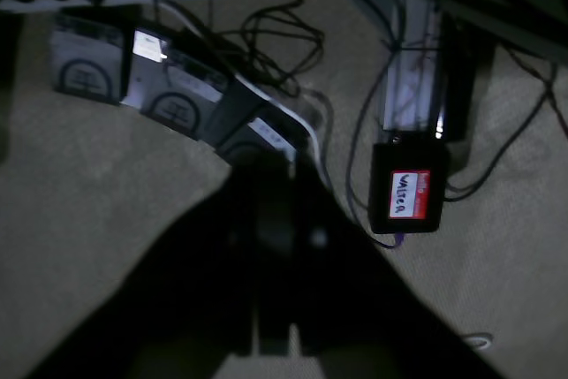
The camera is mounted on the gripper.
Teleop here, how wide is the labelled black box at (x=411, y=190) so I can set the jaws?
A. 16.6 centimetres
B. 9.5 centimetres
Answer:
B. 9.5 centimetres
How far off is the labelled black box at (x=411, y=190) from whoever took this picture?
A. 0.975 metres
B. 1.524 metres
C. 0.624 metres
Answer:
C. 0.624 metres
